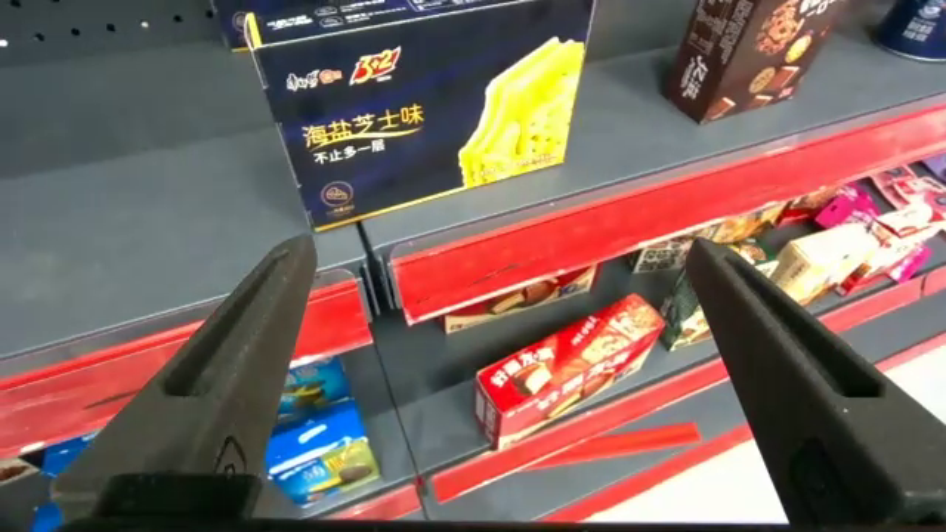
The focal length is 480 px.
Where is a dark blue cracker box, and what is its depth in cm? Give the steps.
Pixel: (422, 87)
Endpoints: (277, 123), (584, 47)
Span in the image = √((584 - 277)² + (123 - 47)²) = 316 px
Real span ≈ 14.0 cm
Depth = focal length × real span / span in the image = 480 × 14.0 / 316 = 21.3 cm
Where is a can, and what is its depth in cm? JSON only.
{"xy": [911, 30], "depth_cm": 34.1}
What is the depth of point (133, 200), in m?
0.260
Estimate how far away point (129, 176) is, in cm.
27.4
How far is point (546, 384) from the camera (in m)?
0.490
